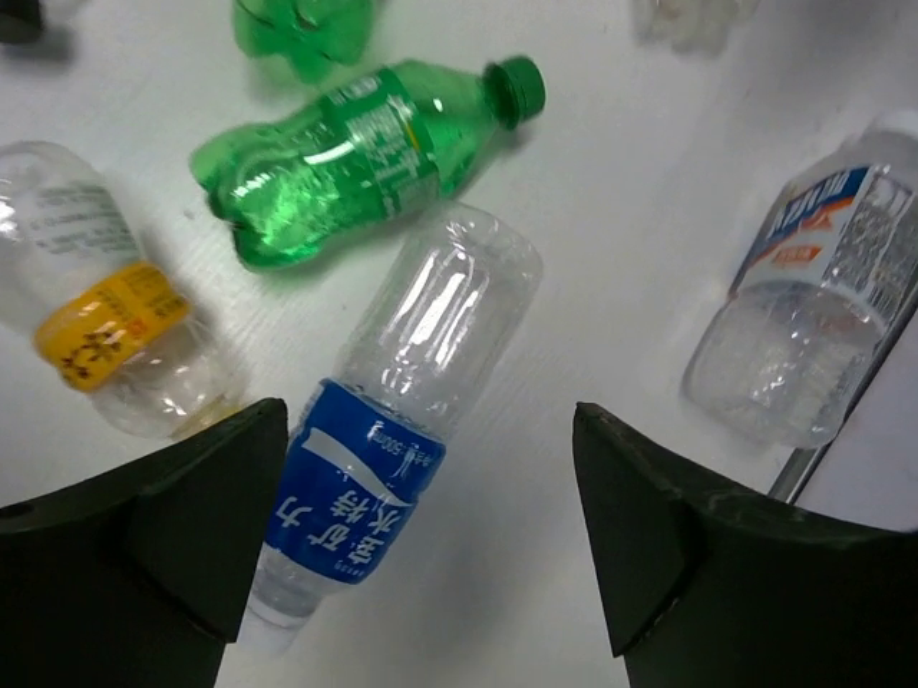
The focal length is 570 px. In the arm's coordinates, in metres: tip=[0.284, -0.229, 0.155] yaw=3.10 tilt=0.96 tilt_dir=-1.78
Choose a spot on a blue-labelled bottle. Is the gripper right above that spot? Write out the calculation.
Blue-labelled bottle: at (349, 483)
Spot straight below the gripper: (386, 401)
Error right in the picture ≈ -0.017 m
Error up in the picture ≈ -0.032 m
Picture right, in the arm's axes = (cos(yaw), sin(yaw)) = (cos(3.10), sin(3.10)) = (-0.999, 0.042)
Picture up, in the arm's axes = (-sin(yaw), cos(yaw)) = (-0.042, -0.999)
Move = error right × picture right + error up × picture up = -0.017 × (-0.999, 0.042) + (-0.032) × (-0.042, -0.999) = (0.018, 0.031) m
New position = tip + move = (0.284, -0.229) + (0.018, 0.031) = (0.302, -0.198) m
Distance to move = √(0.018² + 0.031²) = 0.036 m
Lined up (within 0.02 m)? 0.036 ≥ 0.02, so no
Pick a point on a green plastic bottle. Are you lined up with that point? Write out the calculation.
Green plastic bottle: at (320, 35)
Spot straight below the gripper: (386, 401)
Error right in the picture ≈ -0.030 m
Error up in the picture ≈ 0.153 m
Picture right, in the arm's axes = (cos(yaw), sin(yaw)) = (cos(3.10), sin(3.10)) = (-0.999, 0.042)
Picture up, in the arm's axes = (-sin(yaw), cos(yaw)) = (-0.042, -0.999)
Move = error right × picture right + error up × picture up = -0.030 × (-0.999, 0.042) + 0.153 × (-0.042, -0.999) = (0.024, -0.154) m
New position = tip + move = (0.284, -0.229) + (0.024, -0.154) = (0.308, -0.383) m
Distance to move = √(0.024² + (-0.154)²) = 0.156 m
Lined up (within 0.02 m)? 0.156 ≥ 0.02, so no
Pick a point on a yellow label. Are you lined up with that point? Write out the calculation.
Yellow label: at (106, 326)
Spot straight below the gripper: (386, 401)
Error right in the picture ≈ -0.107 m
Error up in the picture ≈ 0.030 m
Picture right, in the arm's axes = (cos(yaw), sin(yaw)) = (cos(3.10), sin(3.10)) = (-0.999, 0.042)
Picture up, in the arm's axes = (-sin(yaw), cos(yaw)) = (-0.042, -0.999)
Move = error right × picture right + error up × picture up = -0.107 × (-0.999, 0.042) + 0.030 × (-0.042, -0.999) = (0.106, -0.034) m
New position = tip + move = (0.284, -0.229) + (0.106, -0.034) = (0.390, -0.263) m
Distance to move = √(0.106² + (-0.034)²) = 0.111 m
Lined up (within 0.02 m)? 0.111 ≥ 0.02, so no
